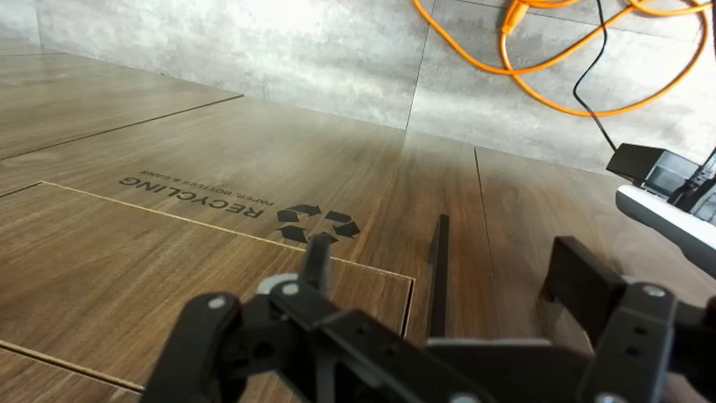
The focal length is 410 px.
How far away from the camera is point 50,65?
74.9 centimetres

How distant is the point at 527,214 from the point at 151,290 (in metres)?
0.407

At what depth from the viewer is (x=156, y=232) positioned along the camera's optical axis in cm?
31.6

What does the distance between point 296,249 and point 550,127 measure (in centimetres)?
58.8

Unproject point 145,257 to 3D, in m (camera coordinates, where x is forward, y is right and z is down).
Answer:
(0.284, -0.149, 0.038)

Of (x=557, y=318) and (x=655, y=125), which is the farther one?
(x=655, y=125)

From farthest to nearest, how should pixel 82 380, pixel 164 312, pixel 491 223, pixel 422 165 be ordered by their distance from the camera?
pixel 422 165, pixel 491 223, pixel 164 312, pixel 82 380

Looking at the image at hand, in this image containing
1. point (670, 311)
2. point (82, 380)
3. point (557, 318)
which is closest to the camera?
point (670, 311)

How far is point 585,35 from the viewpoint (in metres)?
0.671

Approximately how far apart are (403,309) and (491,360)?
0.193 m

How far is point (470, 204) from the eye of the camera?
48.2 cm

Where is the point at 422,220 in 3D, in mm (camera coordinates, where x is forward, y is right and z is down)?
(419, 63, 18)

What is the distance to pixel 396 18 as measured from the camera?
71.6 centimetres

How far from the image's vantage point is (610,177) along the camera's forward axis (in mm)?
720

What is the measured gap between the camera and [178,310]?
9.57 inches

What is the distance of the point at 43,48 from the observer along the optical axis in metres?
0.873

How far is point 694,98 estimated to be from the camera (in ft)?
2.213

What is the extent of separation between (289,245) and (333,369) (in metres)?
0.238

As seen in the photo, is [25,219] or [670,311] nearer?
[670,311]

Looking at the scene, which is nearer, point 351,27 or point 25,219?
point 25,219

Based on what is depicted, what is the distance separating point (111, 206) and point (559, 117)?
0.693 m

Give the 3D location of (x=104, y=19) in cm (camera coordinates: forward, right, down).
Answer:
(82.8, -51.6, -37.0)

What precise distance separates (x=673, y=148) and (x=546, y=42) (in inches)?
11.34
